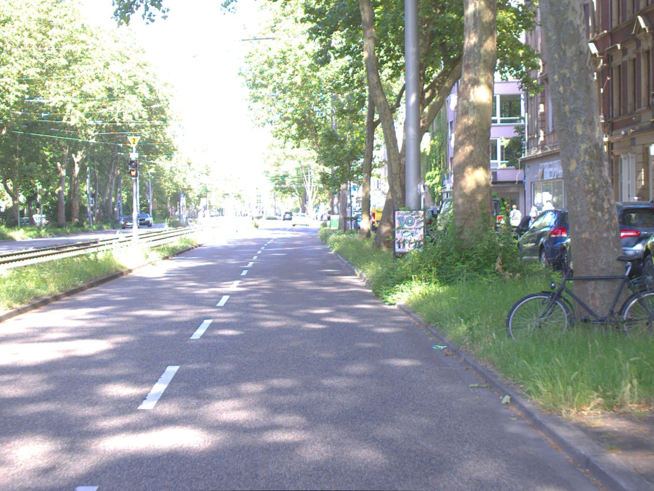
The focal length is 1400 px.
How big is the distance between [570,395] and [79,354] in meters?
6.83

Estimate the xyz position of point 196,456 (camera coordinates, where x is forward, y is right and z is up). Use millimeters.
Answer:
(8886, -827, -1330)

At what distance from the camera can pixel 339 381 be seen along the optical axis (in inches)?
502

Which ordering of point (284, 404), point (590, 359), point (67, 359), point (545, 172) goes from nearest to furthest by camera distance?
point (284, 404), point (590, 359), point (67, 359), point (545, 172)

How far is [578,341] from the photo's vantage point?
12.7 metres

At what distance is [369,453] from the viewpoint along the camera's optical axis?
8.99m

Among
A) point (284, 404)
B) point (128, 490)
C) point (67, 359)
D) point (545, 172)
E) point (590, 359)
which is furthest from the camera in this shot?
point (545, 172)

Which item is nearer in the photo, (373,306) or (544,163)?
(373,306)

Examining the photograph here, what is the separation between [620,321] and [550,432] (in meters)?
4.27

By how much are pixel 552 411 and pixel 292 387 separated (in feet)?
9.83

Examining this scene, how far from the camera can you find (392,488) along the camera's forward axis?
7852mm

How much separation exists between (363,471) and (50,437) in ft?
7.80

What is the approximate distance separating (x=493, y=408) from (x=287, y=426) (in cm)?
176

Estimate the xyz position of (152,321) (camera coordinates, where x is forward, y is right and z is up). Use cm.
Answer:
(1956, -244, -106)

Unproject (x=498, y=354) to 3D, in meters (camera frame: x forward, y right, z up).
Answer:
(13.34, 1.63, -1.02)

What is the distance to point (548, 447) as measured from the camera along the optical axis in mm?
9279

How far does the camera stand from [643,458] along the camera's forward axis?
27.1 ft

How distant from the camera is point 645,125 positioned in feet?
177

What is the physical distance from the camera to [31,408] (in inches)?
432

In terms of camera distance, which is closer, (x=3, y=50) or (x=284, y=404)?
(x=284, y=404)

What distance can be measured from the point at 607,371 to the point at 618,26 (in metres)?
48.7

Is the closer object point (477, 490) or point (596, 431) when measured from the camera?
point (477, 490)

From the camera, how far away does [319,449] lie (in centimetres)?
916
